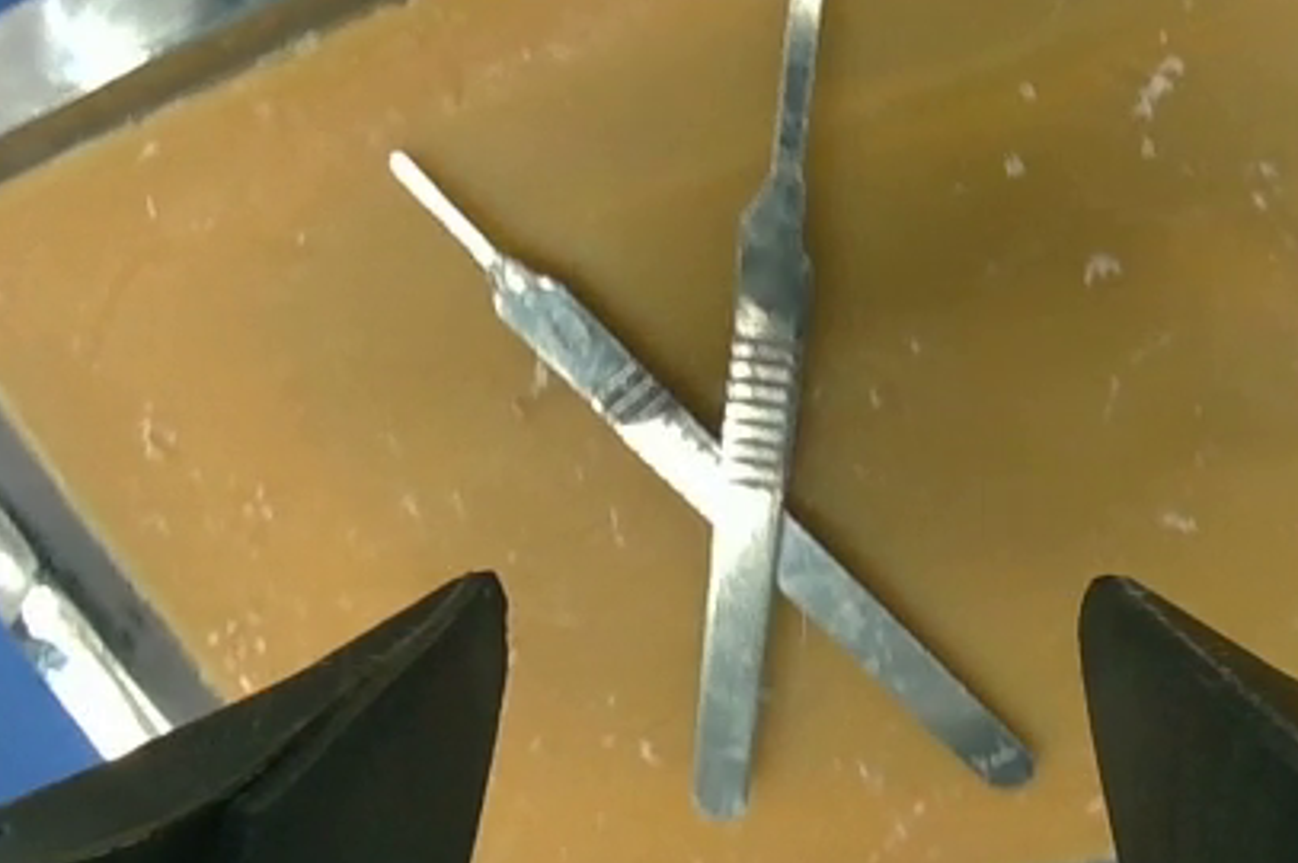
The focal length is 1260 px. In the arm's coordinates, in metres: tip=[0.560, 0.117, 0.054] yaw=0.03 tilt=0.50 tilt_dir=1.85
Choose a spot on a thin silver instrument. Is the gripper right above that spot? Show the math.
Thin silver instrument: pixel (772, 270)
Where the gripper would land: (819, 511)
Gap right in the image ≈ -0.006 m
Gap up in the image ≈ 0.035 m
Image right, in the arm's axes = (cos(yaw), sin(yaw)) = (cos(0.03), sin(0.03)) = (1.000, 0.030)
Image up, in the arm's axes = (-sin(yaw), cos(yaw)) = (-0.030, 1.000)
Move = gap right × image right + gap up × image up = -0.006 × (1.000, 0.030) + 0.035 × (-0.030, 1.000) = (-0.007, 0.035) m
New position = tip + move = (0.560, 0.117) + (-0.007, 0.035) = (0.553, 0.152) m
Length of the move = √((-0.007)² + 0.035²) = 0.036 m
Lined up (within 0.02 m)? 0.036 ≥ 0.02, so no
